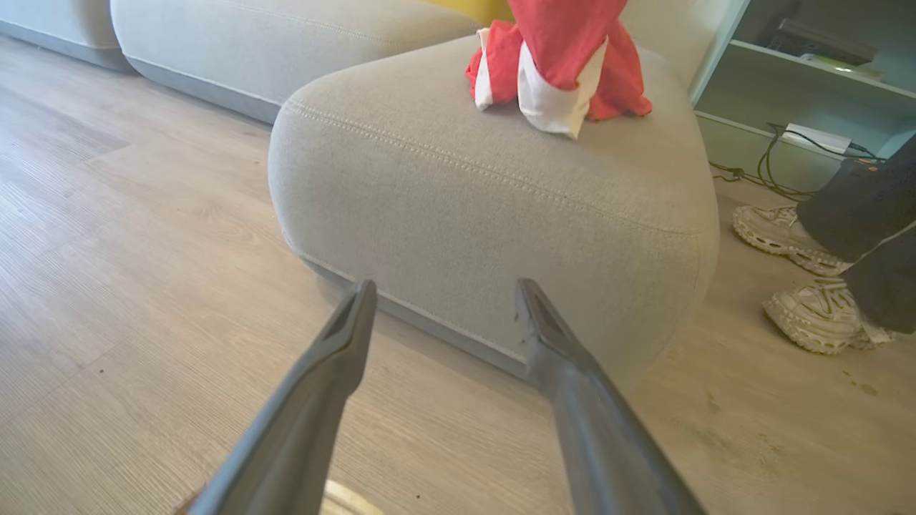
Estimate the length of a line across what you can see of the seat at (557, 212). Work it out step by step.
Real size ~ 55.8 cm
Endpoints: (271, 192), (718, 224)
Size in the image = sqrt((718 - 271)**2 + (224 - 192)**2) = 448 px
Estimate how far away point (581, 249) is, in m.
0.344
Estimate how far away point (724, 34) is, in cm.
127.0
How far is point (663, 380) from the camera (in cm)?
60.7
